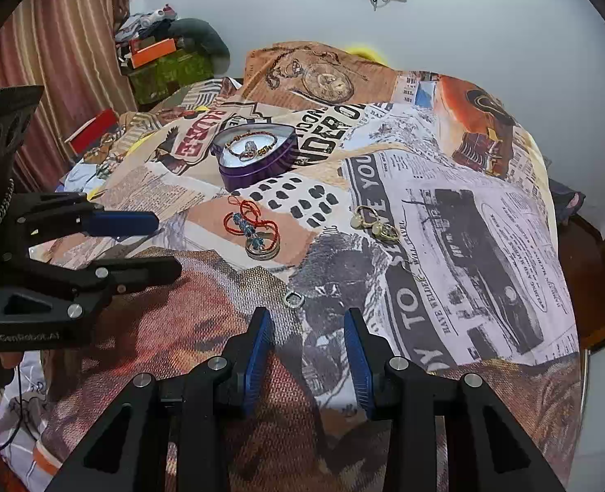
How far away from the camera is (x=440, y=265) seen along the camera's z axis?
170mm

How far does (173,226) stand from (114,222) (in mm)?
49

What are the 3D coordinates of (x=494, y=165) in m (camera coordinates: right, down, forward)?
(0.345, -0.147, 0.342)

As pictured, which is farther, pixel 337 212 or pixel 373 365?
pixel 337 212

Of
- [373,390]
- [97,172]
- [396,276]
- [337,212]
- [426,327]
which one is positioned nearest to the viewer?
[373,390]

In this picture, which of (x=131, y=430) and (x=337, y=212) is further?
(x=337, y=212)

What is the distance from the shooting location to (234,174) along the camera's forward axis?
242mm

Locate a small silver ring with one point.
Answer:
(294, 299)

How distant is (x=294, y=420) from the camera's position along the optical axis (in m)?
0.08

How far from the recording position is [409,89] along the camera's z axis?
0.56 meters

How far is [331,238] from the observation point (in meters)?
0.17

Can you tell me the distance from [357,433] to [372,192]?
0.17 metres

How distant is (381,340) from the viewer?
90 mm

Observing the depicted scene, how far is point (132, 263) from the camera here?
10.9cm

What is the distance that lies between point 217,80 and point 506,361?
4.006 ft

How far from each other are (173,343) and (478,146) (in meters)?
0.55

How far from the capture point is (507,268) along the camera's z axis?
0.544 feet

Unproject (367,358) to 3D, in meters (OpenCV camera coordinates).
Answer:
(0.023, 0.039, 0.080)
